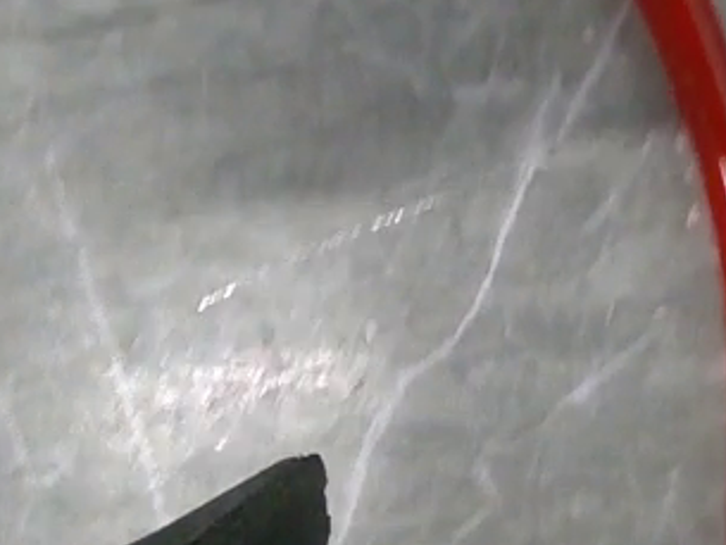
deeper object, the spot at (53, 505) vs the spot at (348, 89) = spot at (53, 505)
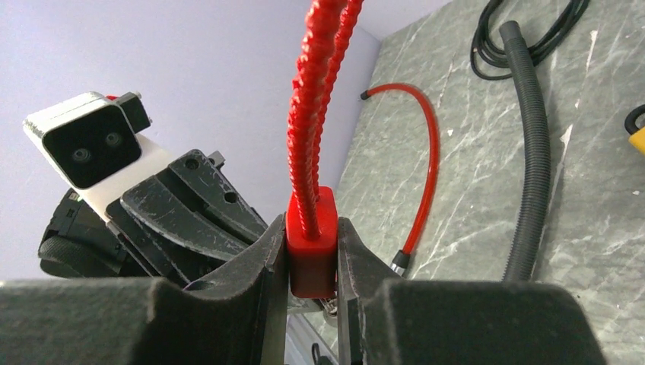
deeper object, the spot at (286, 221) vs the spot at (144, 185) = spot at (144, 185)
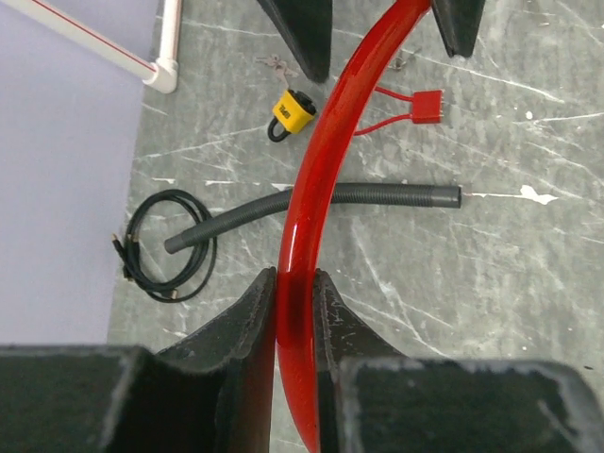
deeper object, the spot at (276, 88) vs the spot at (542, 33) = spot at (276, 88)
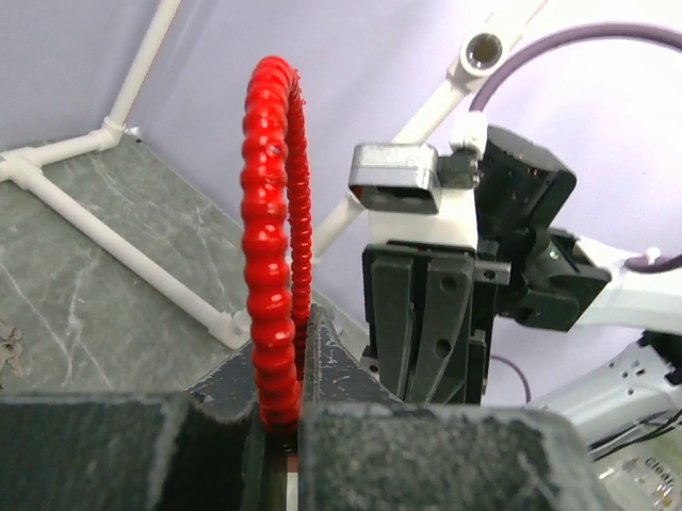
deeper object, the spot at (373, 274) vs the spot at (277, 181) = spot at (373, 274)
